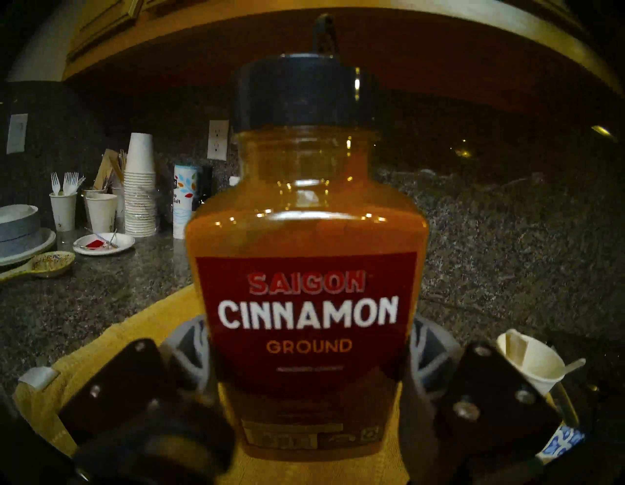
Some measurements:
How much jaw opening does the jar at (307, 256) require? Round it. around 7 cm
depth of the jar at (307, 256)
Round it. around 7 cm
